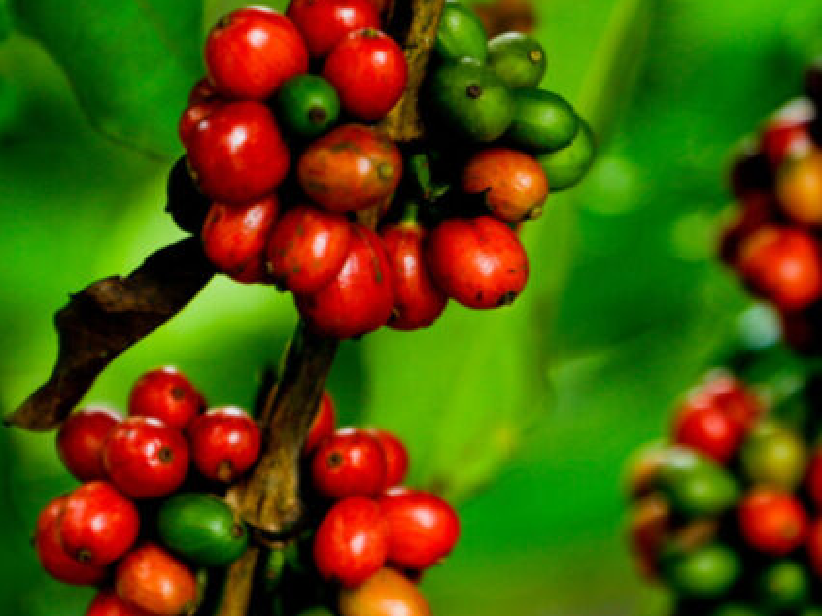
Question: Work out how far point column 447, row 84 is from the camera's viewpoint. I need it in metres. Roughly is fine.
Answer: Somewhere near 0.33 m.

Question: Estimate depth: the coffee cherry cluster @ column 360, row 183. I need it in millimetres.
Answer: 317 mm, roughly.

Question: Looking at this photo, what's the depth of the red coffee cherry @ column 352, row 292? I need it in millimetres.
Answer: The camera is 318 mm from the red coffee cherry @ column 352, row 292.

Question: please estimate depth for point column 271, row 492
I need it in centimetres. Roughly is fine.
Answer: Around 35 cm.

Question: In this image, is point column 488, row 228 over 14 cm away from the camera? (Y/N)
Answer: Y

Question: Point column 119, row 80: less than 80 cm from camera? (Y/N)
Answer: Y

